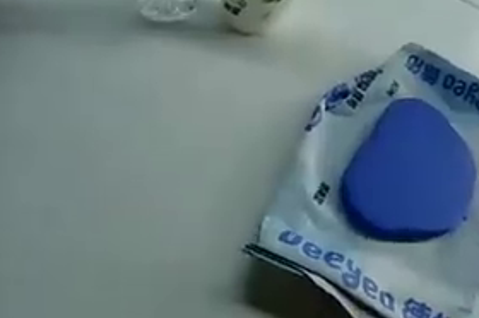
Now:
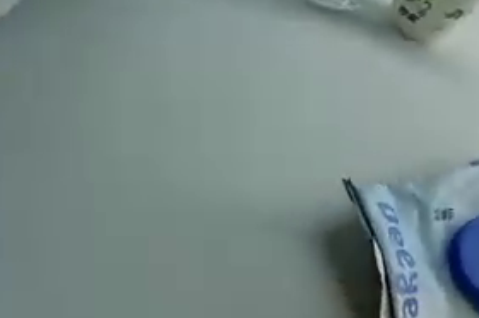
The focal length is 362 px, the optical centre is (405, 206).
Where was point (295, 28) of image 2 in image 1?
[125, 49]
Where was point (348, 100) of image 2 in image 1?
[159, 107]
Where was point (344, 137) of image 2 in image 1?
[149, 145]
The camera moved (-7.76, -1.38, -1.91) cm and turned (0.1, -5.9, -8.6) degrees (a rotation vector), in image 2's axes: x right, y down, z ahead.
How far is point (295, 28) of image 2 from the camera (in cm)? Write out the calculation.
Same point in image 1: (125, 49)
Lens distortion: too large to triangulate
Estimated depth ≈ 20.2 cm
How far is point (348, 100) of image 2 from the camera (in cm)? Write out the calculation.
Same point in image 1: (159, 107)
Lens distortion: too large to triangulate
Estimated depth ≈ 19.2 cm
